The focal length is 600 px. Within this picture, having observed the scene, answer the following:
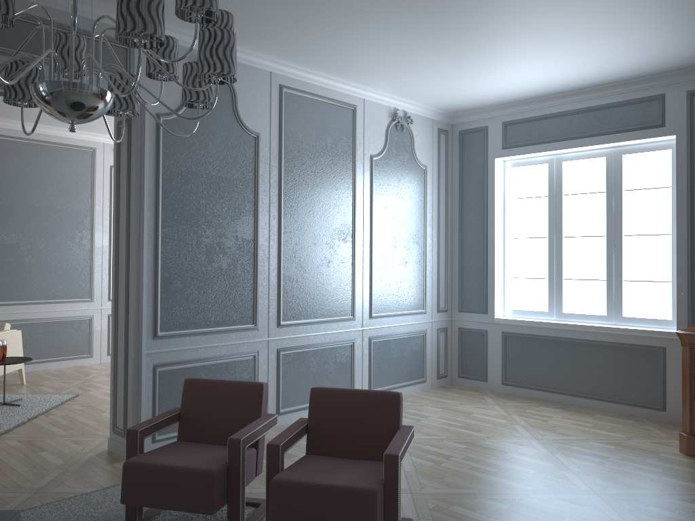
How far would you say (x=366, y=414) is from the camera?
2.83 m

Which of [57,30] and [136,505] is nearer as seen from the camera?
[136,505]

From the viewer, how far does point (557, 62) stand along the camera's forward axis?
450 cm

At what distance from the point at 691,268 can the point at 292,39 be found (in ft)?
11.3

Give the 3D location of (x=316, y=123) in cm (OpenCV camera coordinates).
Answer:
(-25, -102, 483)

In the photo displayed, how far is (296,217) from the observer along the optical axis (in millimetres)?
4676

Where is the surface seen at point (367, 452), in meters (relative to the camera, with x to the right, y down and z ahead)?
(0.09, 0.94, 2.79)

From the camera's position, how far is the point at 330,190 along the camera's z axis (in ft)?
16.2

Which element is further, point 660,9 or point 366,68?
point 366,68

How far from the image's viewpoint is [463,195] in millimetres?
6087

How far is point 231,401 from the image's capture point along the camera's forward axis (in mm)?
3040

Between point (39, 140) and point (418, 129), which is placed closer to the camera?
point (418, 129)

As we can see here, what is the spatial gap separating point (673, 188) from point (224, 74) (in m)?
4.32

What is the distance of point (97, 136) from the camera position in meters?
7.20

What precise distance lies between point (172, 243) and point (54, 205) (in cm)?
372

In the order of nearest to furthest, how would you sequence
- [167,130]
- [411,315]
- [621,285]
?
[167,130] < [621,285] < [411,315]

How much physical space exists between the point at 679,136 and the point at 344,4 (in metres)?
2.92

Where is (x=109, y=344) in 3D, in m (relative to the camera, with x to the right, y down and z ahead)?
(-2.89, 1.15, 7.30)

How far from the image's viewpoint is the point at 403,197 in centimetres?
561

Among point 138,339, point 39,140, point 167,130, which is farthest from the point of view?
point 39,140

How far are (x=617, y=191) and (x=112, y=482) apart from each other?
4.45m

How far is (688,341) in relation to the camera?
390 cm

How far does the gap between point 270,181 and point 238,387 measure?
74.1 inches
